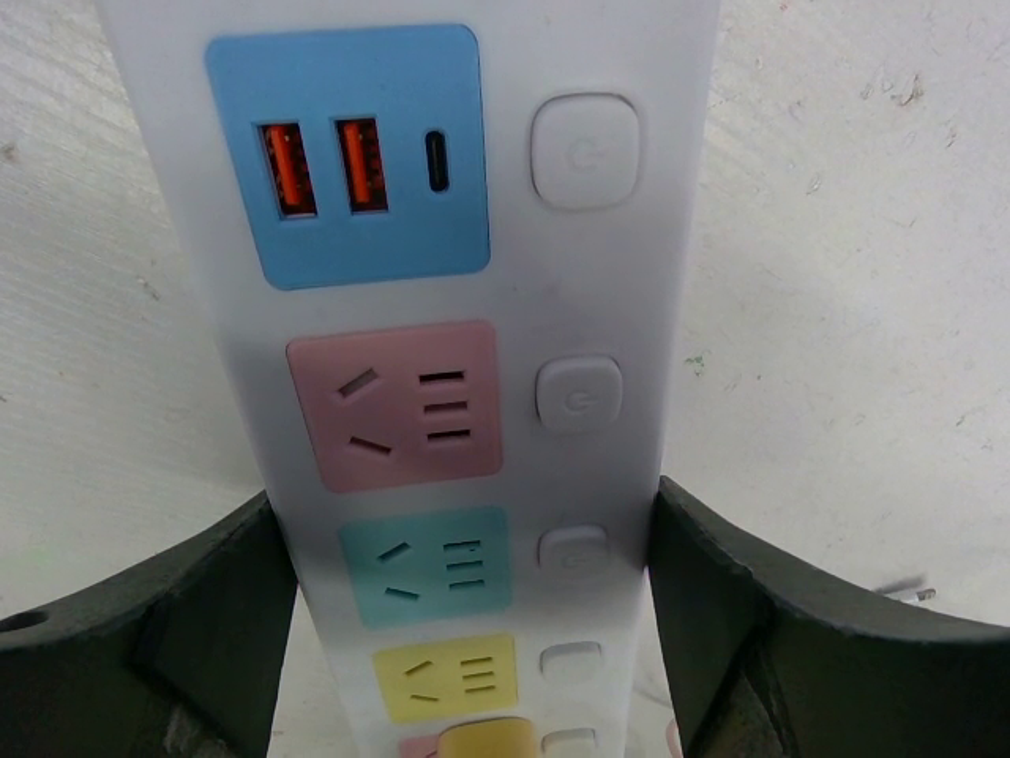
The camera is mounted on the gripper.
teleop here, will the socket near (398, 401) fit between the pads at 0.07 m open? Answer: Yep
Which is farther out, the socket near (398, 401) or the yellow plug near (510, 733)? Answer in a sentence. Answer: For the socket near (398, 401) versus the yellow plug near (510, 733), the deeper object is the yellow plug.
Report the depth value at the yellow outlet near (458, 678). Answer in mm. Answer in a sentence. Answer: In this image, the depth of the yellow outlet near (458, 678) is roughly 151 mm.
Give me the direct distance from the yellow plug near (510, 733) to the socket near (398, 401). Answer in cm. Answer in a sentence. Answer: The estimated distance from the socket near (398, 401) to the yellow plug near (510, 733) is 11.3 cm.
